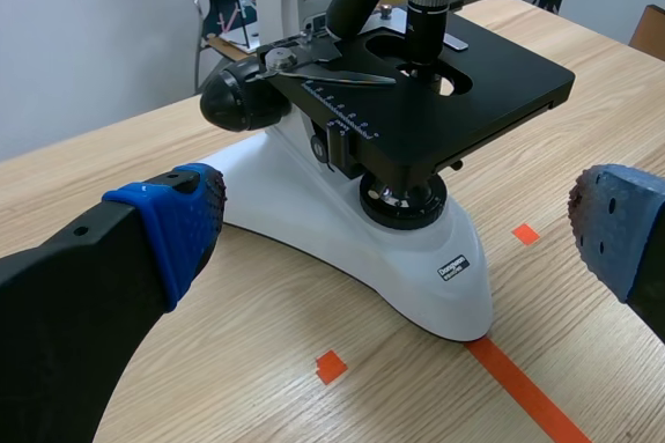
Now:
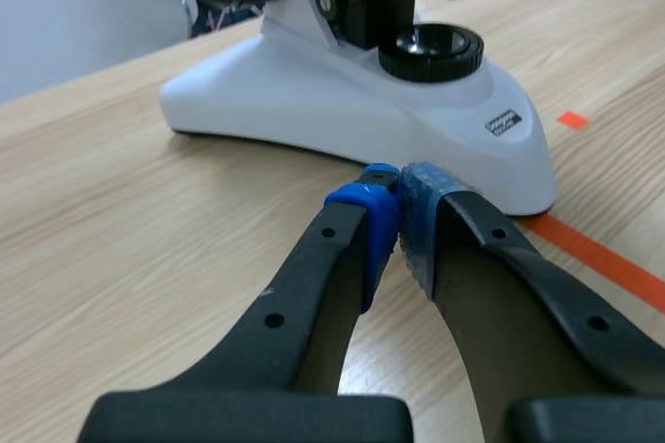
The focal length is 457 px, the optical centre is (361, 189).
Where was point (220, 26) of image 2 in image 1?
[230, 27]
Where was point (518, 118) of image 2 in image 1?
[467, 263]
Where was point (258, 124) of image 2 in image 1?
[256, 222]
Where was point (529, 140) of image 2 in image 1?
[472, 283]
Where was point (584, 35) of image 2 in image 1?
[557, 132]
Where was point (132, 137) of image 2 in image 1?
hidden
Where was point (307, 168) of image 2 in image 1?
[294, 262]
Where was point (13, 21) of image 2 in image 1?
[30, 9]
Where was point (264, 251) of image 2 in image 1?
[252, 346]
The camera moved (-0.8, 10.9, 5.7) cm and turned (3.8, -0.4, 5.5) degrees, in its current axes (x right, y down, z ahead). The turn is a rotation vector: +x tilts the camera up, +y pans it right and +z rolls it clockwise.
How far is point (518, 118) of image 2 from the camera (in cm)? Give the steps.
Match in image 1: (467, 263)
Lens distortion: small
Corrected for the turn = (467, 263) rotated by (-3.8, 0.4, -5.5) degrees = (480, 284)
Parallax in y = 284 - 118 = 166 px
Pixels from centre = 284 - 189 = 95 px
Depth = (focal length * move down - pixels from centre * move ahead) / parallax = (457 * 10.9 - 95 * 5.7) / 166 = (4981.3 - 541.5) / 166 = 4439.8 / 166 = 26.7 cm
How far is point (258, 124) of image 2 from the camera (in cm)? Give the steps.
Match in image 1: (256, 222)
Lens distortion: small
Corrected for the turn = (256, 222) rotated by (-3.8, 0.4, -5.5) degrees = (264, 262)
Parallax in y = 262 - 124 = 138 px
Pixels from centre = 262 - 189 = 73 px
Depth = (focal length * move down - pixels from centre * move ahead) / parallax = (457 * 10.9 - 73 * 5.7) / 138 = (4981.3 - 416.1) / 138 = 4565.2 / 138 = 33.1 cm
